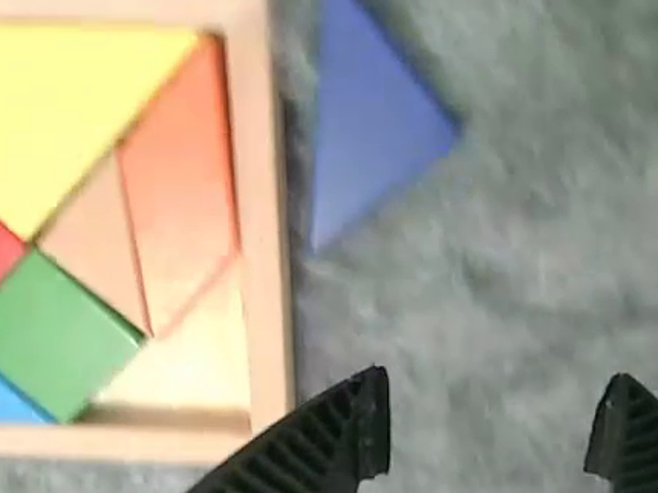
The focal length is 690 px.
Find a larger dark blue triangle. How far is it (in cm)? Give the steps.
Position in the image: (384, 127)
Endpoints: (318, 105), (447, 111)
Size in the image = √((447 − 318)² + (111 − 105)²) = 129 px
Real size ≈ 3.0 cm
Depth = focal length × real size ÷ size in the image = 690 × 3.0 ÷ 129 = 16.0 cm
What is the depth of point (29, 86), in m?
0.164
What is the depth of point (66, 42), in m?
0.161
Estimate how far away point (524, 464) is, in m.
0.199
